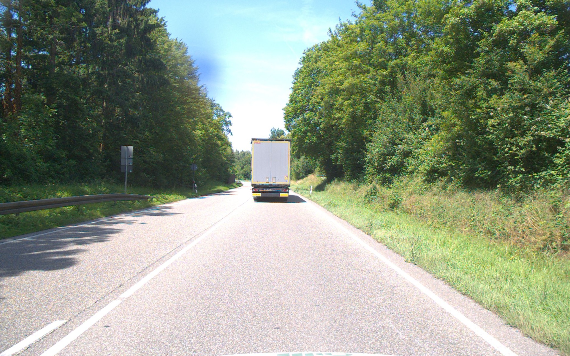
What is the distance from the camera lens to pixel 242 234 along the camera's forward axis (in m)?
13.2

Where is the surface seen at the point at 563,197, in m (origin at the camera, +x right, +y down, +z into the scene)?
(6.72, 0.52, 11.77)

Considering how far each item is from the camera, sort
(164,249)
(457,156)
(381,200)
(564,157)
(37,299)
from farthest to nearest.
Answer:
(381,200) → (457,156) → (564,157) → (164,249) → (37,299)

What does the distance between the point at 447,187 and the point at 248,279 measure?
47.0ft

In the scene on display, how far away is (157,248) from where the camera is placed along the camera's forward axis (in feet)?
34.5

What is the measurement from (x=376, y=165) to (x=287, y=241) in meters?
21.7

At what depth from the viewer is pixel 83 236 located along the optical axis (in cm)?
1266

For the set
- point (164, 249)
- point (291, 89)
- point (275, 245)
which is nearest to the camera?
point (164, 249)

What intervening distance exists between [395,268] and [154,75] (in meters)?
33.6

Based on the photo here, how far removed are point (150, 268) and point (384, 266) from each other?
4175mm

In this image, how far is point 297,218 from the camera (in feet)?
63.0

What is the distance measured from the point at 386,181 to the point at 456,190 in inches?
485

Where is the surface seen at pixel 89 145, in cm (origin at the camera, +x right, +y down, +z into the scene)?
(-1236, -174, 2957)

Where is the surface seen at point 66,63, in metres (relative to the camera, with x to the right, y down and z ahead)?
(-16.85, -8.02, 36.12)

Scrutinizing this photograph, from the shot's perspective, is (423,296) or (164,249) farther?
(164,249)

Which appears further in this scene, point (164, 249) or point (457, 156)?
point (457, 156)

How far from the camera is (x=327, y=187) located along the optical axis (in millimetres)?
54669

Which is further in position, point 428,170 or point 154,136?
point 154,136

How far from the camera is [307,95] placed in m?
55.7

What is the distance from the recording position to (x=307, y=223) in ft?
55.9

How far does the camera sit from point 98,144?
34.9 metres

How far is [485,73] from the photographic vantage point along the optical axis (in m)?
15.6

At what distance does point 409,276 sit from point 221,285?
9.99 feet
